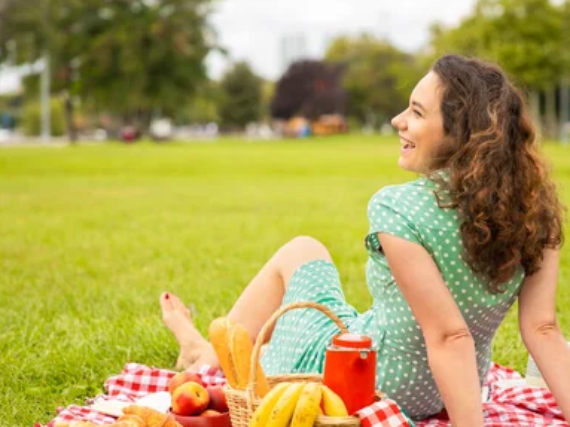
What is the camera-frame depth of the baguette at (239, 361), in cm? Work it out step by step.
Edges: (229, 320), (259, 395)
Actual size across the line of sight: about 27.9 cm
Size in pixels = sqrt((259 - 229)^2 + (395 - 320)^2) = 81 px
Focal length: about 940 px
Depth = focal length * actual size / size in pixels = 940 * 27.9 / 81 = 323.8 cm
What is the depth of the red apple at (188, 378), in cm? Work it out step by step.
Edges: (167, 387), (202, 381)
Actual size across the line of sight: about 14.3 cm
Size in pixels = sqrt((202 - 167)^2 + (387 - 381)^2) = 36 px
Depth = focal length * actual size / size in pixels = 940 * 14.3 / 36 = 373.4 cm
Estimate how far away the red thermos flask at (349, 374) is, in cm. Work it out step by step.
Edges: (349, 333), (349, 414)
Actual size across the line of sight: about 26.3 cm
Size in pixels = 414 - 333 = 81 px
Depth = focal length * actual size / size in pixels = 940 * 26.3 / 81 = 305.2 cm
